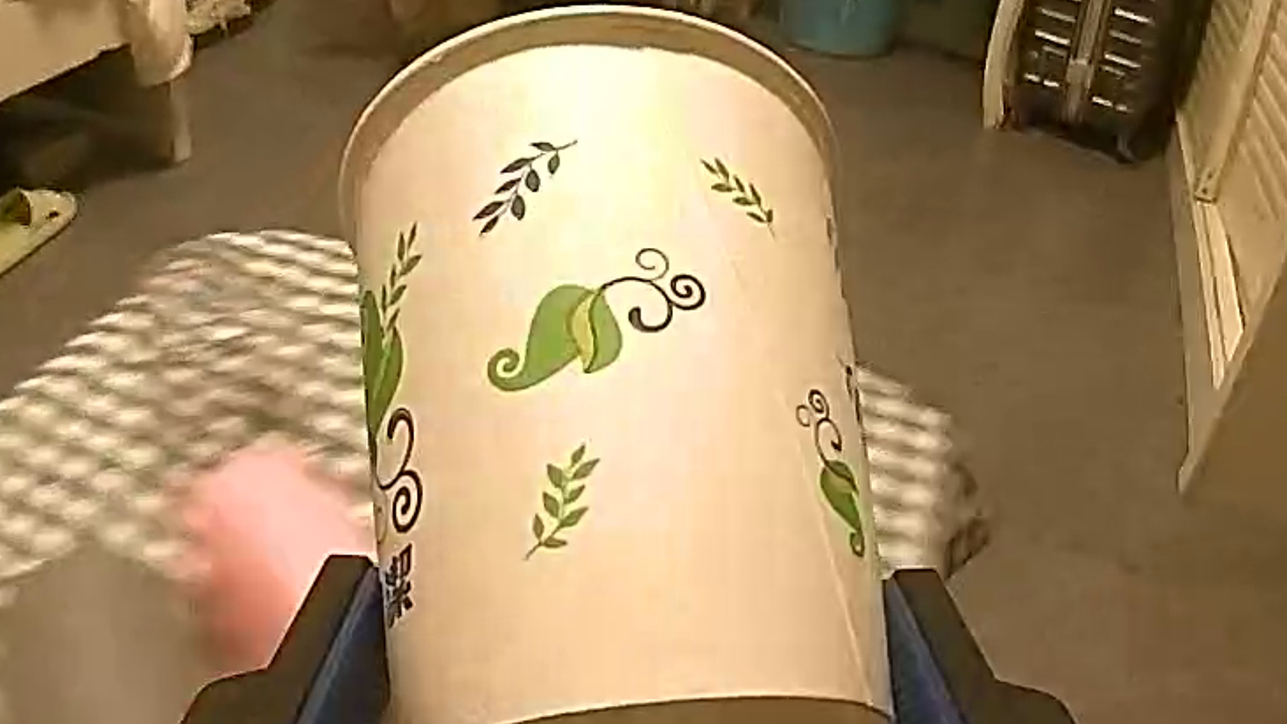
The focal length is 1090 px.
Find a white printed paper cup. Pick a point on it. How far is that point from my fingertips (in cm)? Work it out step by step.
Where the fingertips would meet: pixel (645, 602), depth ≈ 12.9 cm
White printed paper cup: pixel (610, 381), depth ≈ 10.4 cm
Forward = object depth - fingertip depth = 10.4 - 12.9 = -2.5 cm
Right of the fingertips ≈ -0.4 cm
Down from the fingertips ≈ -2.9 cm
Distance = sqrt(forward^2 + right^2 + down^2) = sqrt((-2.5)^2 + (-0.4)^2 + (-2.9)^2) = 3.8 cm
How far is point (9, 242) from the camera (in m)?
1.435
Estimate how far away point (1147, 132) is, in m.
2.195
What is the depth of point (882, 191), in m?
1.894
